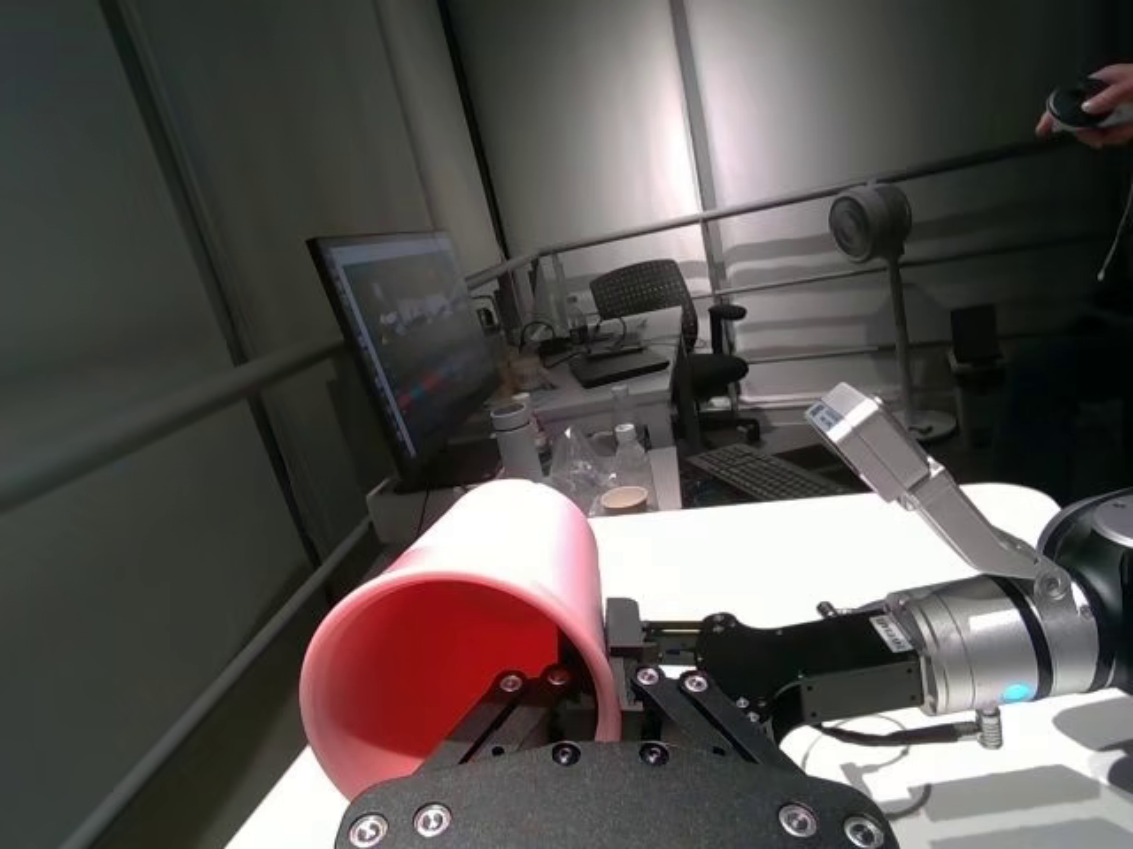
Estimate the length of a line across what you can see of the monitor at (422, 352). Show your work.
Actual size ~ 37.5 cm
Endpoints: (376, 236), (454, 431)
Size in the image = sqrt((454 - 376)**2 + (431 - 236)**2) = 210 px
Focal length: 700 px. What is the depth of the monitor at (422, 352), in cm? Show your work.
Depth = focal length * actual size / size in the image = 700 * 37.5 / 210 = 125.0 cm
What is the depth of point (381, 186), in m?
2.256
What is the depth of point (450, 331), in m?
1.450
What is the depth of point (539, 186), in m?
3.324
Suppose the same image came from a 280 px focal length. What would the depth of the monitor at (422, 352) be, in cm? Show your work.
Depth = focal length * actual size / size in the image = 280 * 37.5 / 210 = 50.0 cm
